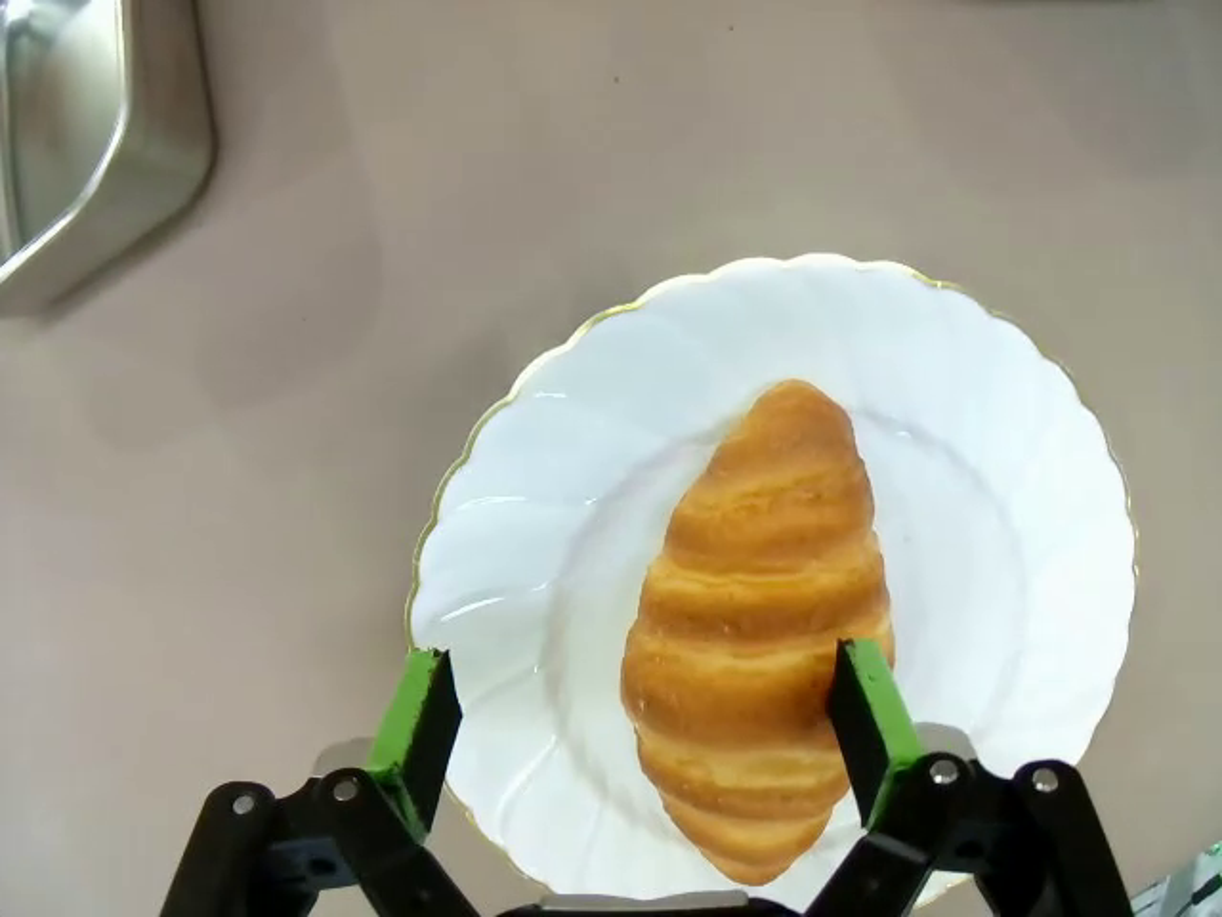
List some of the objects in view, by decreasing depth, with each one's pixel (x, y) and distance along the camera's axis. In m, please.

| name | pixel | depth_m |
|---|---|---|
| white plate | [1005, 530] | 0.174 |
| croissant | [772, 556] | 0.152 |

